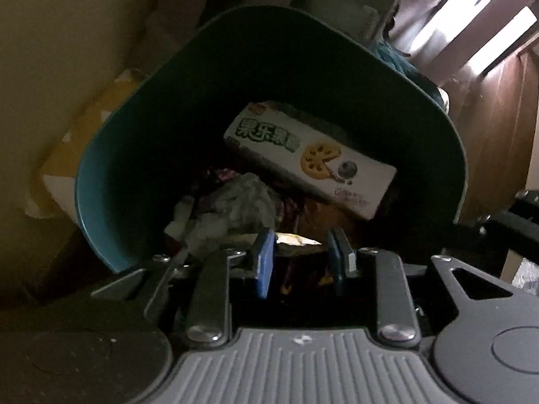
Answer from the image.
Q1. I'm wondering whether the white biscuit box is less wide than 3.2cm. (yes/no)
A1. No.

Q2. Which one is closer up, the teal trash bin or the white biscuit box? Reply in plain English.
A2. The nearer one is the teal trash bin.

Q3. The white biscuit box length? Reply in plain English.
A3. It's 15.8cm long.

